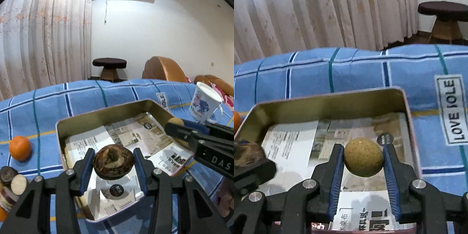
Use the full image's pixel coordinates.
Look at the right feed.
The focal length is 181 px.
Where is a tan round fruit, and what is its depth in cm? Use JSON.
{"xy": [363, 157], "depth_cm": 10.7}
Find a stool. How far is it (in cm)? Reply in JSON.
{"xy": [446, 13], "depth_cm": 145.9}
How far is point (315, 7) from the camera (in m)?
1.154
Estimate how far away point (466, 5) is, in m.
1.547
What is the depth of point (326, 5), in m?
1.139
